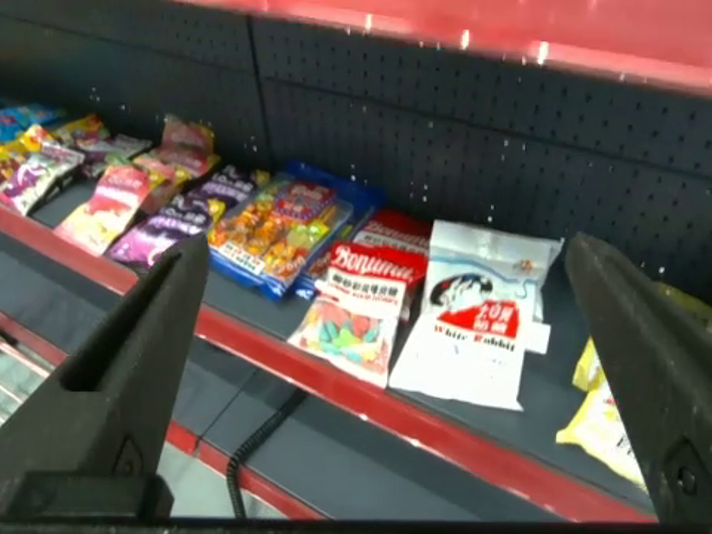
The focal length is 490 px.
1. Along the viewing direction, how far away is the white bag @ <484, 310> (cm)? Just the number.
54.7
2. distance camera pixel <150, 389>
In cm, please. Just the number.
9.2
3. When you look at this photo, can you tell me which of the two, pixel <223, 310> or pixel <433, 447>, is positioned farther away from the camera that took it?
pixel <223, 310>
